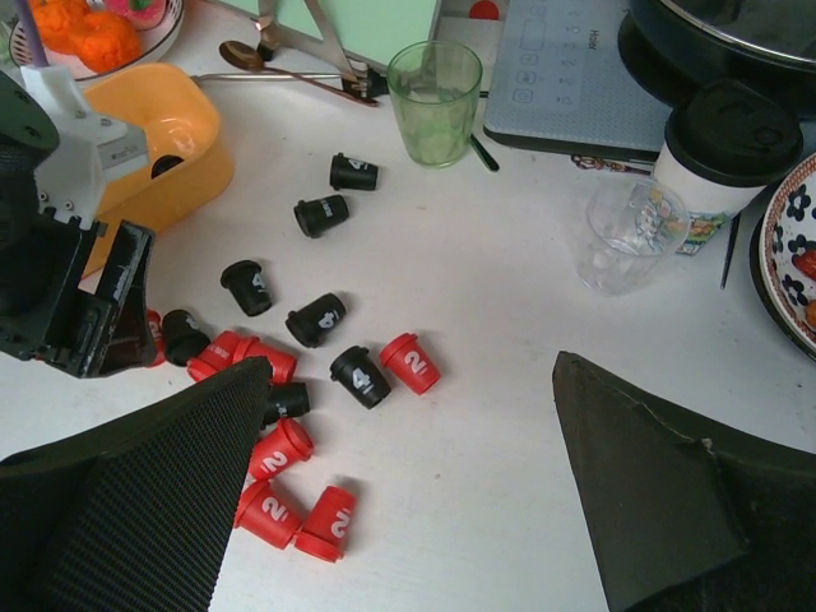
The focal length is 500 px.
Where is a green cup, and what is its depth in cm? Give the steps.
Pixel: (435, 75)
Opposite edges: (435, 41), (435, 166)
Apparent span = 166 - 41 = 125 px
True span ≈ 10.9 cm
Distance = focal length * true span / apparent span = 500 * 10.9 / 125 = 43.6 cm
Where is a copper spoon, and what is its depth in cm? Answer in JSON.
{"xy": [239, 54], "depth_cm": 56.9}
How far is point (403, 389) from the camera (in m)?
0.395
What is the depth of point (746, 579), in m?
0.066
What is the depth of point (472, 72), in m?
0.440
